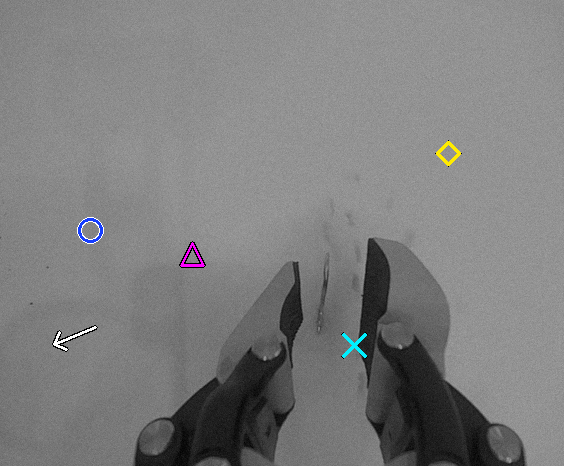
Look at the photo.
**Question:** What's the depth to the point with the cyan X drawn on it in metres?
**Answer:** ~0.137 m

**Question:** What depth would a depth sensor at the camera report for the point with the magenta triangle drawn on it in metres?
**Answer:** ~0.142 m

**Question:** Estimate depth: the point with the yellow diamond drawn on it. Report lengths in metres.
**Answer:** ~0.147 m

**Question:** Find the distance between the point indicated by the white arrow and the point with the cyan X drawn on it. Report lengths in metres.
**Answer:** ~0.131 m

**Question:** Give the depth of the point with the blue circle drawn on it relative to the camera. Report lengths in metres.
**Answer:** ~0.144 m

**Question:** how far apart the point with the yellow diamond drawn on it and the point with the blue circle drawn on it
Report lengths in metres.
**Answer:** ~0.165 m

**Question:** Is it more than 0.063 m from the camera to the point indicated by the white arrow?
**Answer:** Yes

